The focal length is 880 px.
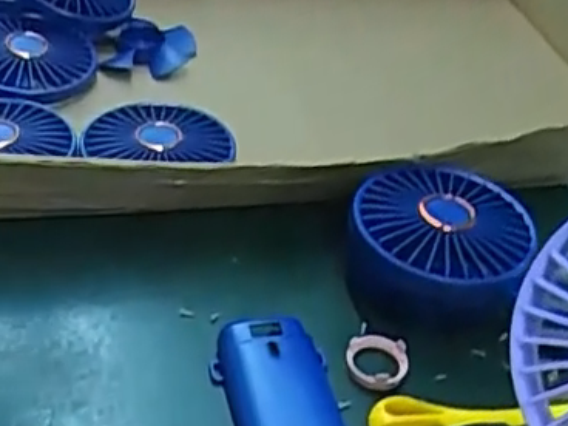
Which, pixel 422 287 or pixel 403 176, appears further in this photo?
pixel 403 176

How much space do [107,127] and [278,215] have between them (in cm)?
11.1

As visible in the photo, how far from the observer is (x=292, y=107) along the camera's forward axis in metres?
0.69

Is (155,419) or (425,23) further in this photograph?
(425,23)

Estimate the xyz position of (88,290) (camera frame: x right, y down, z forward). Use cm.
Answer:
(-9.6, 3.8, 42.9)

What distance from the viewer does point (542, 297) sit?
259mm

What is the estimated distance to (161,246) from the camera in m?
0.46

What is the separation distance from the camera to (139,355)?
1.303 ft

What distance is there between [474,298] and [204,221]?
0.15m

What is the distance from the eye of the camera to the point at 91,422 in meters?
0.36

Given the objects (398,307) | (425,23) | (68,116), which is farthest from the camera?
(425,23)

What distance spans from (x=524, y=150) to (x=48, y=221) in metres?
0.26

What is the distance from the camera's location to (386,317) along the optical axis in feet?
1.38

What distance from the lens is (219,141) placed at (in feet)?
1.65

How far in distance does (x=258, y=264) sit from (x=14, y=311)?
0.12 meters

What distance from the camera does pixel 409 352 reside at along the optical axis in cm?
41.3

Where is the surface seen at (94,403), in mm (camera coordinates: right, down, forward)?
(-81, 82, 372)

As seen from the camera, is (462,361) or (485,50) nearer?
(462,361)

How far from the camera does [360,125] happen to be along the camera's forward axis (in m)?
0.70

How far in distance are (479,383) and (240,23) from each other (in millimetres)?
373

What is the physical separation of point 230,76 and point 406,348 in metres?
0.31

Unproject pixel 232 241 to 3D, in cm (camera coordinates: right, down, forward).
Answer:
(-2.7, 1.5, 46.5)

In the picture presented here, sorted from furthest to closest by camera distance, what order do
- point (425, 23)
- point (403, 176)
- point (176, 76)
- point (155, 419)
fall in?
point (425, 23) → point (176, 76) → point (403, 176) → point (155, 419)
